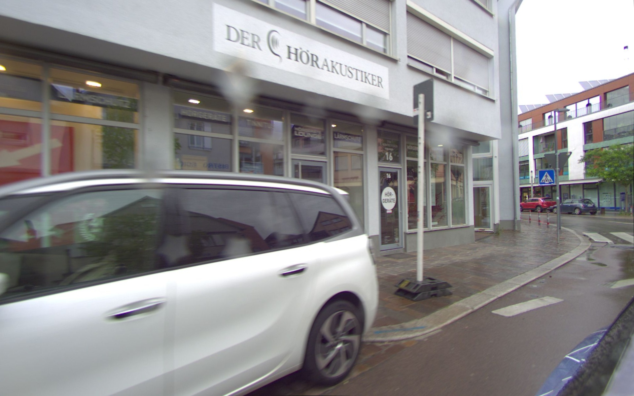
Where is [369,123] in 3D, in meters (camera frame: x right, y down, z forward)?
(1.36, -1.64, 7.86)

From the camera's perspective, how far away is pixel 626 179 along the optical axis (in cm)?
2848

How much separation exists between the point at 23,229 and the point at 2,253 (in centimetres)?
153

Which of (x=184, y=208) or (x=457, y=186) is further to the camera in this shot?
(x=457, y=186)

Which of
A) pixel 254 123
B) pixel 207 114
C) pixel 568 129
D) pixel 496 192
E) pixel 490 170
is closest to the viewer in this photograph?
pixel 207 114

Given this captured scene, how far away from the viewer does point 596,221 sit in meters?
19.9

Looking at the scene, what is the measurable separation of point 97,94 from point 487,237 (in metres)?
13.1

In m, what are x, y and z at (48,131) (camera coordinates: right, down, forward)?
(-3.51, -0.81, 4.36)

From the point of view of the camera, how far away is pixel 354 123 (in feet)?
27.4

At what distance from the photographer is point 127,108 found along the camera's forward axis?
5.03 m

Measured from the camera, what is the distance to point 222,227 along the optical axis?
138 inches

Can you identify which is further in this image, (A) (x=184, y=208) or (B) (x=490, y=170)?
(B) (x=490, y=170)

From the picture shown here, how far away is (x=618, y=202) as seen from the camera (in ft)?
108

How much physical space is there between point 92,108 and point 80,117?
0.76 feet

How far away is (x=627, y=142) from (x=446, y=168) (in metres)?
27.4

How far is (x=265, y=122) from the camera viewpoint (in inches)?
253

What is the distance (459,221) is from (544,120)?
38.2 meters

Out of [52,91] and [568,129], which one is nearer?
[52,91]

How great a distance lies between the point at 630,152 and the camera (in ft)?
100

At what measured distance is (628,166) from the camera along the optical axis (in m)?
27.1

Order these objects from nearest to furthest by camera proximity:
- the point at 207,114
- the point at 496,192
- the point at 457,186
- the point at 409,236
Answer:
the point at 207,114
the point at 409,236
the point at 457,186
the point at 496,192

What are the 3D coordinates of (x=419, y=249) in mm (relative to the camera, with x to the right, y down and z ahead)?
(3040, 1518, 9354)

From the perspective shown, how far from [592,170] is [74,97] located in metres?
37.2
